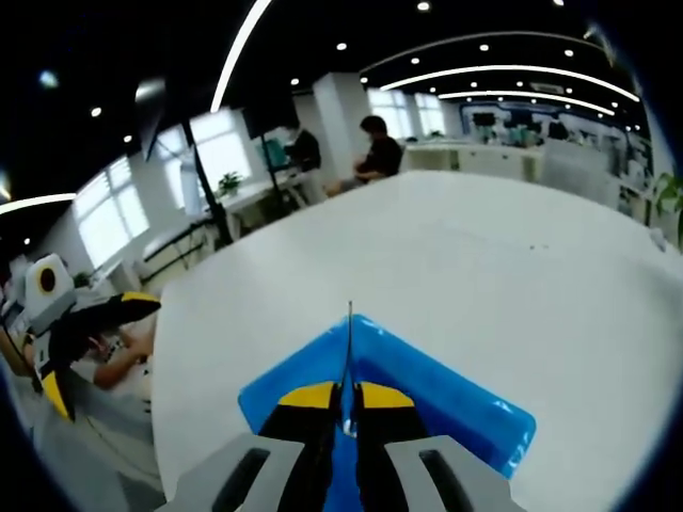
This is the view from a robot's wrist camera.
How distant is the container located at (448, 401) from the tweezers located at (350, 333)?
3.8 inches.
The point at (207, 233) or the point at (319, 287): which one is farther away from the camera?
The point at (207, 233).
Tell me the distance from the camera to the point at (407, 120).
179.4 inches.
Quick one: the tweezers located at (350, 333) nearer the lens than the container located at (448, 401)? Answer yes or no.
No.
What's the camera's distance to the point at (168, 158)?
102.7 inches.
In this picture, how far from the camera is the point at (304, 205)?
87.6 inches.
